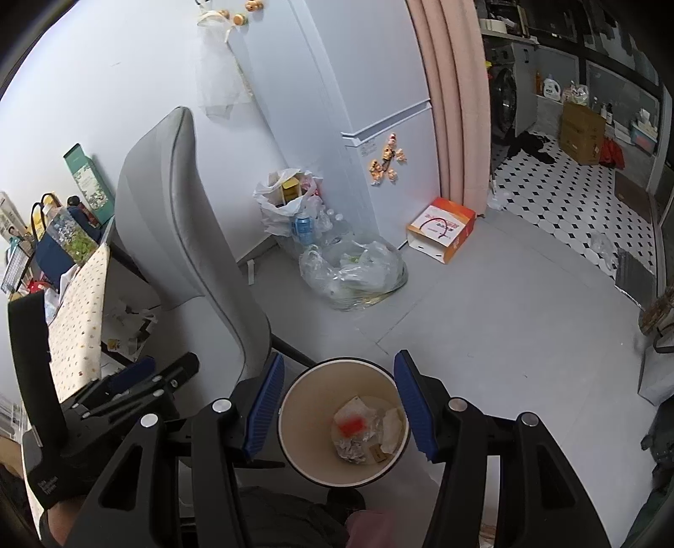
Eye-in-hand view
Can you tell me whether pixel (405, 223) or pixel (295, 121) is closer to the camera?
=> pixel (295, 121)
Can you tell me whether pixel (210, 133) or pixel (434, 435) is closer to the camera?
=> pixel (434, 435)
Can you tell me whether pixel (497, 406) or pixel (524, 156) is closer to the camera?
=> pixel (497, 406)
